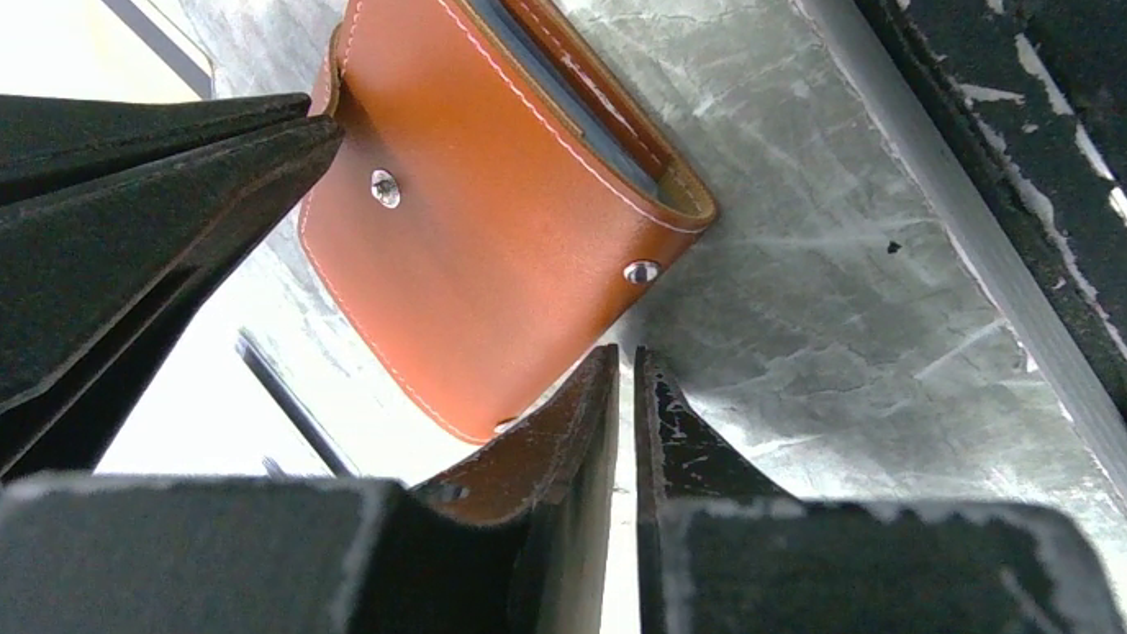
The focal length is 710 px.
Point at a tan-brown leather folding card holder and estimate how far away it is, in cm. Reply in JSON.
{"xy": [506, 205], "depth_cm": 13.3}
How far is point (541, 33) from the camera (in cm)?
12.5
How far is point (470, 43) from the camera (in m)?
0.121
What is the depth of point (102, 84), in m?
0.280
